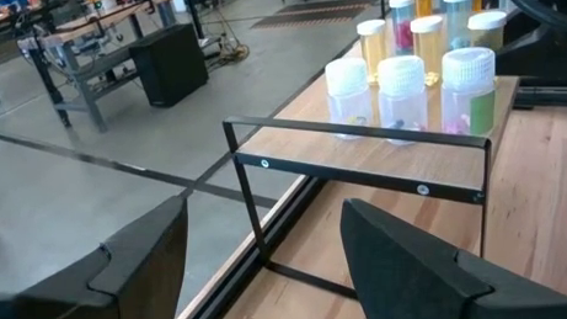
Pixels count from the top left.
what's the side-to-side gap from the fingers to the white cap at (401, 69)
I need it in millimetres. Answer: 107 right
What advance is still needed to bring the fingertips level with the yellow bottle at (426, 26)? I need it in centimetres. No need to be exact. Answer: 27
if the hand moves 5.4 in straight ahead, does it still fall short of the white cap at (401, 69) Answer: Yep.
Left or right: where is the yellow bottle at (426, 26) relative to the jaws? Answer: right
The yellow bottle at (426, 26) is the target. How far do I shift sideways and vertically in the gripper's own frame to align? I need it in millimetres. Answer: 156 right, 36 up
